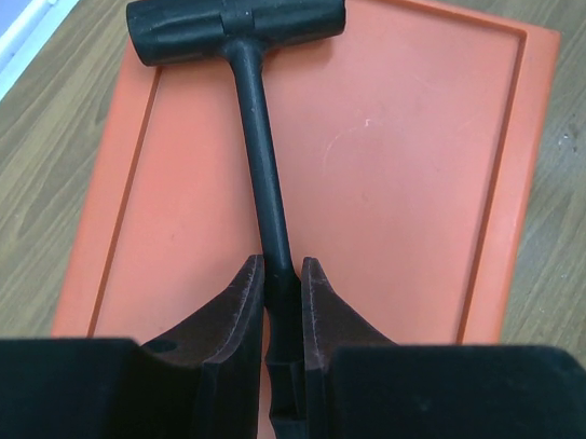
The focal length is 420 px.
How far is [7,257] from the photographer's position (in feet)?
0.990

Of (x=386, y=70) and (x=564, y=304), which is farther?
(x=564, y=304)

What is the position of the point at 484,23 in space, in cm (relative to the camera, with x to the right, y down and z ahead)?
(7.4, -7.7, 16.0)

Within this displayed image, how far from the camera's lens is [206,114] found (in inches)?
6.30

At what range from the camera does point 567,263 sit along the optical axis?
0.303 meters

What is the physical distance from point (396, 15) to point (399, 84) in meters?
0.027

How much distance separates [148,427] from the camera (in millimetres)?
43

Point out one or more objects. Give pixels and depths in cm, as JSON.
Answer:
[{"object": "orange box", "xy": [409, 165], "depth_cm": 15.9}]

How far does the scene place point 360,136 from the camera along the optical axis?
0.160m

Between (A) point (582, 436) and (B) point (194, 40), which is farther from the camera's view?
(B) point (194, 40)

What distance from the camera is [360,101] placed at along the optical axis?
0.526 feet

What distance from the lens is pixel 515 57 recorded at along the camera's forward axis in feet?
0.530

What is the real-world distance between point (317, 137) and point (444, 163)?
4.9 cm

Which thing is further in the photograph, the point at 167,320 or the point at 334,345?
the point at 167,320

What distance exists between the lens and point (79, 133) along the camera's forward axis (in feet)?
1.002

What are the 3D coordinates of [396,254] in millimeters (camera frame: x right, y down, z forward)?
(39, 13, 158)

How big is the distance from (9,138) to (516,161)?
327 millimetres
